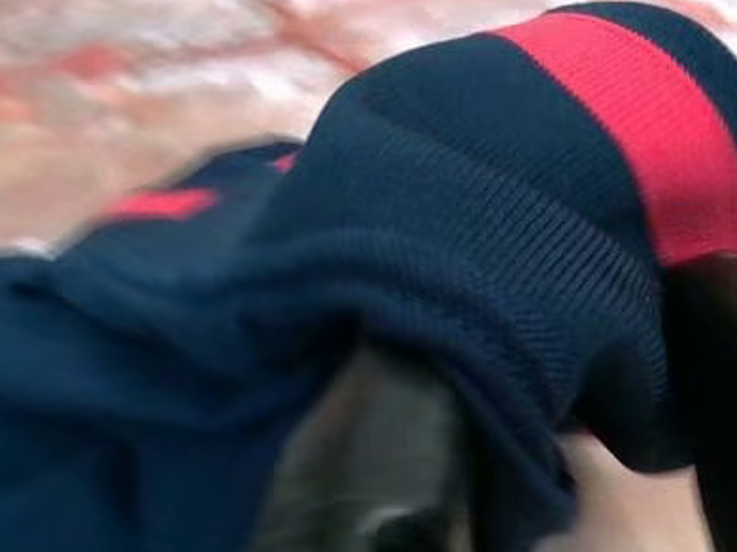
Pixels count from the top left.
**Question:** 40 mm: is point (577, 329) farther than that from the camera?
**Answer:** Yes.

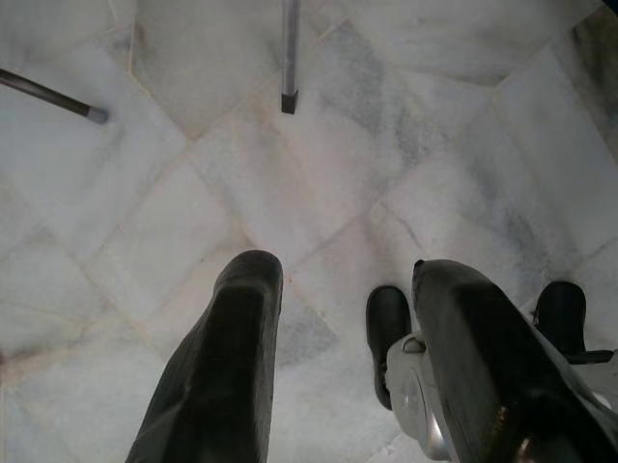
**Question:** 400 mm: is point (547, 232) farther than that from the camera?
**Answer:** Yes.

